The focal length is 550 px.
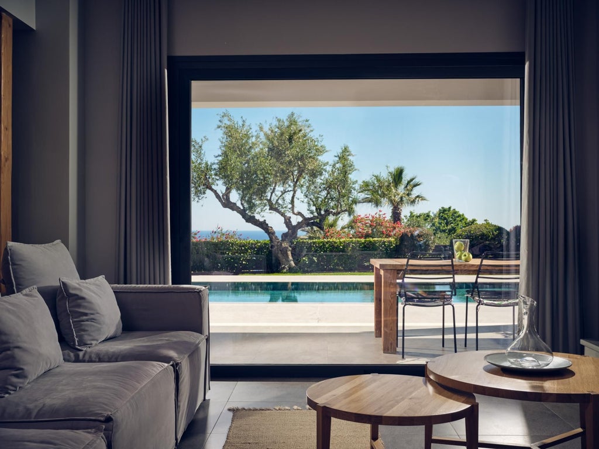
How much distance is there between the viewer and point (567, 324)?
12.6 ft

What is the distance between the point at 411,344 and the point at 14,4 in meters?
3.59

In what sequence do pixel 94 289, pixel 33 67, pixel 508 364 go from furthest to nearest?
pixel 33 67 → pixel 94 289 → pixel 508 364

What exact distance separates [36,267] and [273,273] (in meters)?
1.71

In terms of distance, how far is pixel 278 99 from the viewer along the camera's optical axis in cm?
412

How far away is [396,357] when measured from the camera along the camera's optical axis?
404 cm

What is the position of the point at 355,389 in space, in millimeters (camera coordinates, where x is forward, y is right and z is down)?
(2197, 227, 663)

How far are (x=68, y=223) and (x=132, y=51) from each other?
1318 millimetres

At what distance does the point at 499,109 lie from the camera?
4078mm

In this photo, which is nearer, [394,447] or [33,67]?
[394,447]

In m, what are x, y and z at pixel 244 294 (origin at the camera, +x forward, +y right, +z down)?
(4.11, -0.41, 0.53)

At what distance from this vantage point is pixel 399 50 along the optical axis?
3982 mm

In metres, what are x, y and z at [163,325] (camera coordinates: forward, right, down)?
(3.24, -0.81, 0.60)

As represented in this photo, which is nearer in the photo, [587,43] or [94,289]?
[94,289]

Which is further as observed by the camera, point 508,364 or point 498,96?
point 498,96

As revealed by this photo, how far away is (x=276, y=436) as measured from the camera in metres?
2.81

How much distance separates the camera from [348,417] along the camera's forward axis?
1936 mm

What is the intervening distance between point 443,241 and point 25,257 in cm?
277

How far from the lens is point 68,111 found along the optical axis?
3.80 meters

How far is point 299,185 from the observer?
4.10 m

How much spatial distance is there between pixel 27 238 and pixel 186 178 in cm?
117

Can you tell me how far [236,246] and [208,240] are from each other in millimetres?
217

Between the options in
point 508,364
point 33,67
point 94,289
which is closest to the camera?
point 508,364
